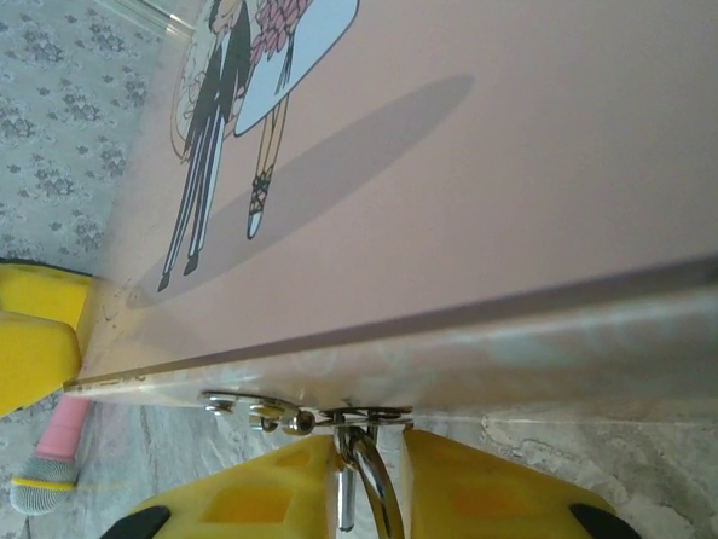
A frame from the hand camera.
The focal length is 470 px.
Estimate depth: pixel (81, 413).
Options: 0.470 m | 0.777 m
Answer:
0.470 m
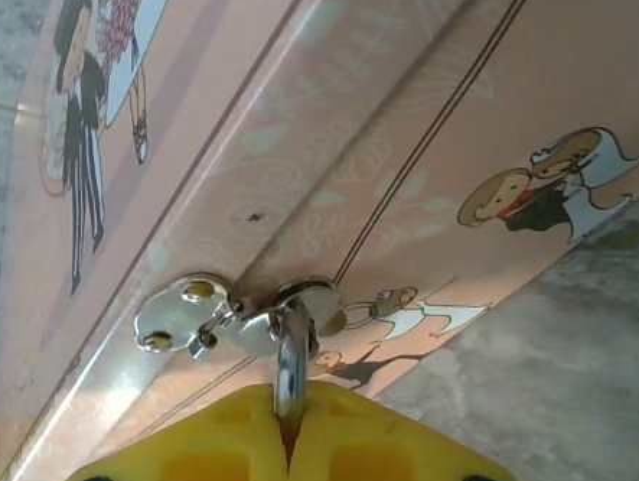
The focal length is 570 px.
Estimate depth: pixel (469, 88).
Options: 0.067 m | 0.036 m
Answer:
0.067 m
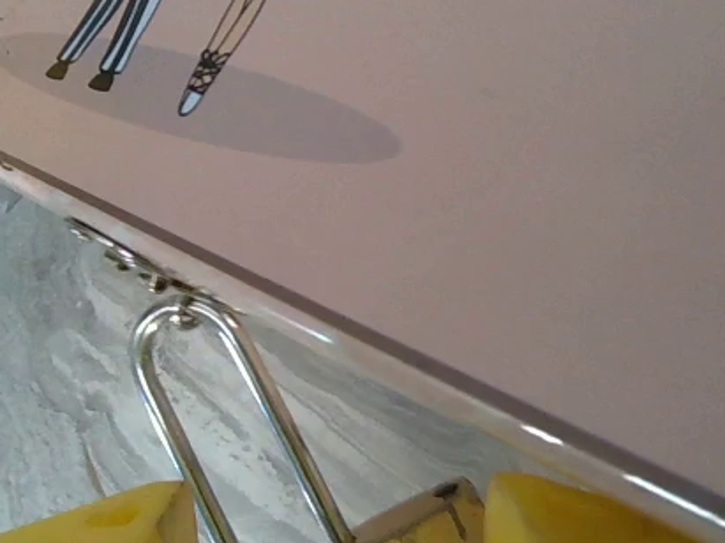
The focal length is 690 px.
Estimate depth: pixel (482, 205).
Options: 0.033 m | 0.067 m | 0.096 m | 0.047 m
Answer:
0.067 m
